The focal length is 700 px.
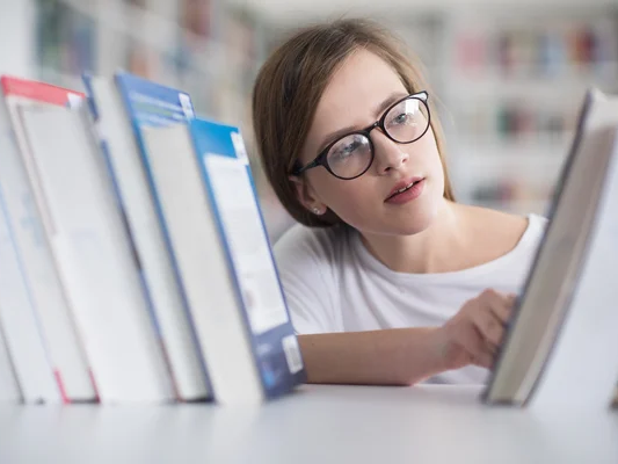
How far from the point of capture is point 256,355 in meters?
0.61

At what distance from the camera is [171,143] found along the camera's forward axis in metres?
0.60

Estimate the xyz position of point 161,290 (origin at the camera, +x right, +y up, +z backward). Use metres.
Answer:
(-0.13, -0.05, -0.62)

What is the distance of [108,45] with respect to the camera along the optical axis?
10.6ft

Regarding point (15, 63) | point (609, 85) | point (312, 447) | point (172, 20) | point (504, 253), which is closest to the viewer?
point (312, 447)

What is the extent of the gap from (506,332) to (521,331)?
12 millimetres

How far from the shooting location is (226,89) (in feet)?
15.4

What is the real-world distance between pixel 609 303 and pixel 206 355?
34 centimetres

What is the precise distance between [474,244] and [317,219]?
1.01ft

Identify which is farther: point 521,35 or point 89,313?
point 521,35

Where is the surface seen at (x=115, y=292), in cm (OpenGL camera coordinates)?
(-18, -6, -63)

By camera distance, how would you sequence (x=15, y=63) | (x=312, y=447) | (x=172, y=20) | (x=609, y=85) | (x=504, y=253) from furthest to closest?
(x=609, y=85) > (x=172, y=20) > (x=15, y=63) > (x=504, y=253) > (x=312, y=447)

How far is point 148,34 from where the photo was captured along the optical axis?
3.62 metres

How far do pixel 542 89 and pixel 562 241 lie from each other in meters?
4.85

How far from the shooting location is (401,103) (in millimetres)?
1030

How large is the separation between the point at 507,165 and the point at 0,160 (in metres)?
4.82

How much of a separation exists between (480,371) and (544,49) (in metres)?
4.34

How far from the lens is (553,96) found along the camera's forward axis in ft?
16.5

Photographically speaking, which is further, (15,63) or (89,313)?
(15,63)

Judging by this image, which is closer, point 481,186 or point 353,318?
point 353,318

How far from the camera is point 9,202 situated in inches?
25.4

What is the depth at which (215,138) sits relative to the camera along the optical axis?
25.6 inches

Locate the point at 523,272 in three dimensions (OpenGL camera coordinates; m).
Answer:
(0.39, -0.07, -1.28)
